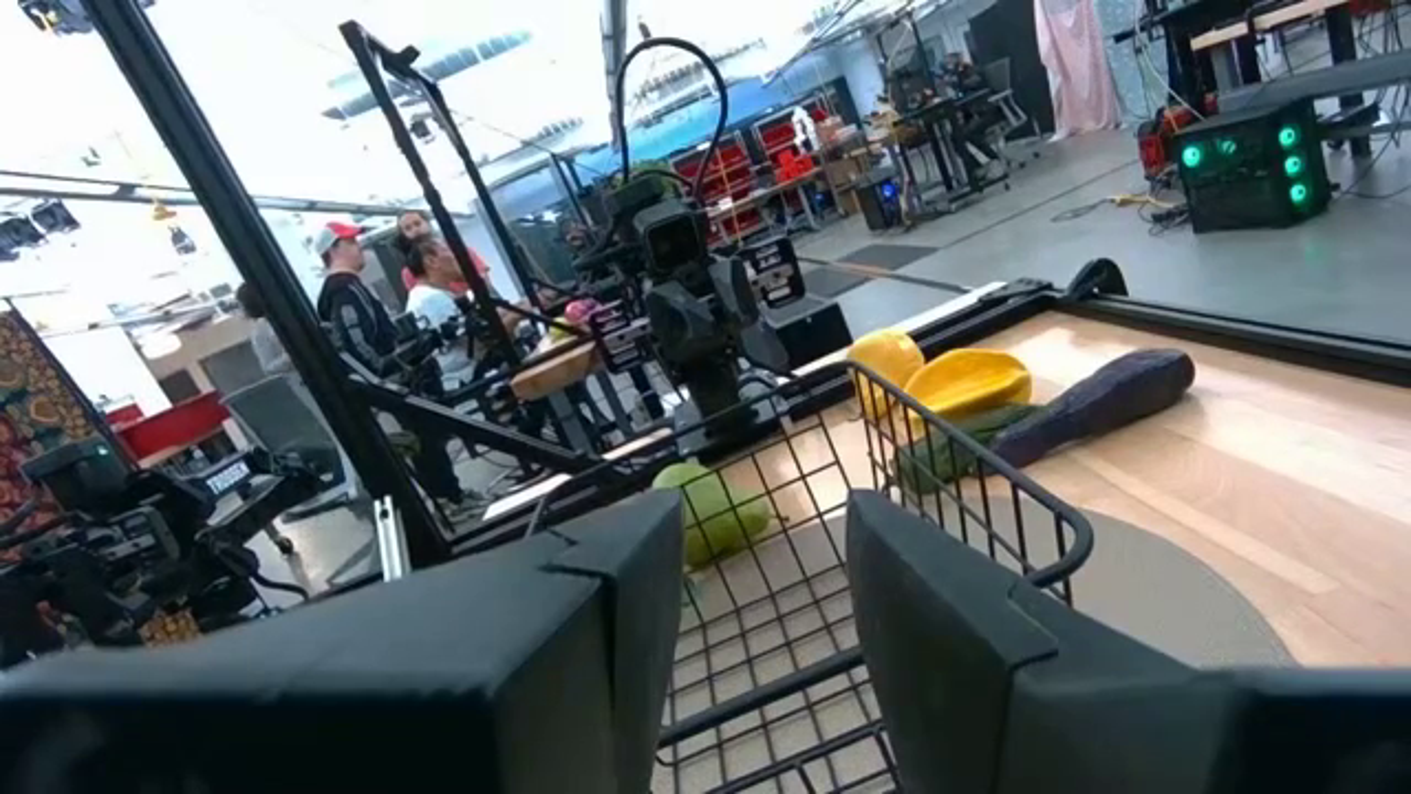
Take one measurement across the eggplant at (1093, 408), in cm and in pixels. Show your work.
Real size ≈ 3.7 cm
Endpoints: (1082, 382), (1104, 433)
Size in the image = √((1104 - 1082)² + (433 - 382)²) = 56 px
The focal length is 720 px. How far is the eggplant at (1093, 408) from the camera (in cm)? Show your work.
Depth = focal length × real size / size in the image = 720 × 3.7 / 56 = 47.6 cm
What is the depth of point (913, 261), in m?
4.273
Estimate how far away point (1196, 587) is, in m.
0.328
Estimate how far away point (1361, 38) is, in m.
2.795
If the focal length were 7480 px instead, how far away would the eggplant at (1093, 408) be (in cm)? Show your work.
Depth = focal length × real size / size in the image = 7480 × 3.7 / 56 = 494.2 cm
